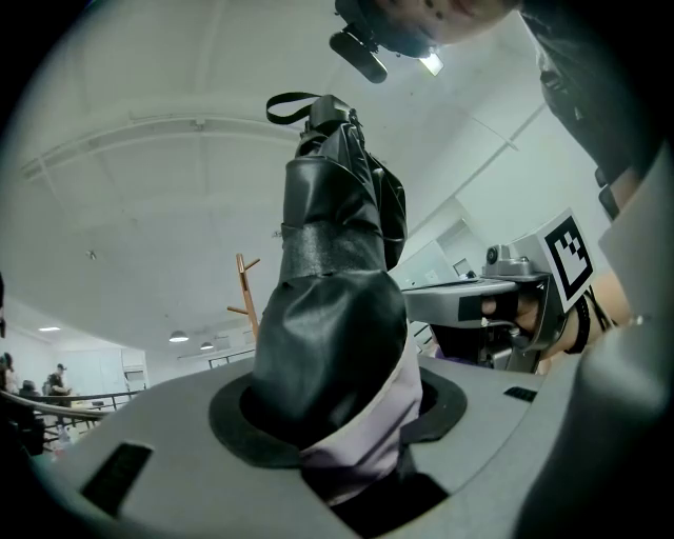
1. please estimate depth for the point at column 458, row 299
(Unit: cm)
The depth is 9.9 cm.
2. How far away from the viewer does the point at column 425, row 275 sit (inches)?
The point at column 425, row 275 sits about 162.4 in away.
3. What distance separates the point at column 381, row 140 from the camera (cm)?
208.8 cm.
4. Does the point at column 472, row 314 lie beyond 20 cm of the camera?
no
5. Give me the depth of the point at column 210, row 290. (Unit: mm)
Roughly 3874 mm from the viewpoint.
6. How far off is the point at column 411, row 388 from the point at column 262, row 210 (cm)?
Close to 316.8 cm.
